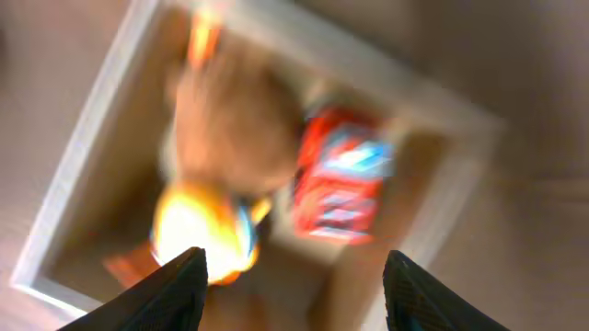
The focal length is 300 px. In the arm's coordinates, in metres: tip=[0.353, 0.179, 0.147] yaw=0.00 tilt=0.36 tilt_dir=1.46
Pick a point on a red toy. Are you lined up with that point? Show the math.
Red toy: at (340, 184)
Spot straight below the gripper: (284, 192)
Error right in the picture: about 0.035 m
Error up in the picture: about 0.017 m
Picture right, in the arm's axes = (cos(yaw), sin(yaw)) = (cos(0.00), sin(0.00)) = (1.000, 0.000)
Picture up, in the arm's axes = (-sin(yaw), cos(yaw)) = (0.000, 1.000)
Move = error right * picture right + error up * picture up = 0.035 * (1.000, 0.000) + 0.017 * (0.000, 1.000) = (0.035, 0.017) m
Goal = tip + move = (0.353, 0.179) + (0.035, 0.017) = (0.388, 0.196) m
Length of the move = sqrt(0.035^2 + 0.017^2) = 0.039 m
Lined up (within 0.02 m)? 0.039 >= 0.02, so no
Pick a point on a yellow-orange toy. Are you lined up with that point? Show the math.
Yellow-orange toy: at (199, 225)
Spot straight below the gripper: (284, 192)
Error right in the picture: about -0.054 m
Error up in the picture: about -0.010 m
Picture right, in the arm's axes = (cos(yaw), sin(yaw)) = (cos(0.00), sin(0.00)) = (1.000, 0.000)
Picture up, in the arm's axes = (-sin(yaw), cos(yaw)) = (0.000, 1.000)
Move = error right * picture right + error up * picture up = -0.054 * (1.000, 0.000) + (-0.010) * (0.000, 1.000) = (-0.054, -0.010) m
Goal = tip + move = (0.353, 0.179) + (-0.054, -0.010) = (0.299, 0.169) m
Length of the move = sqrt((-0.054)^2 + (-0.010)^2) = 0.055 m
Lined up (within 0.02 m)? 0.055 >= 0.02, so no
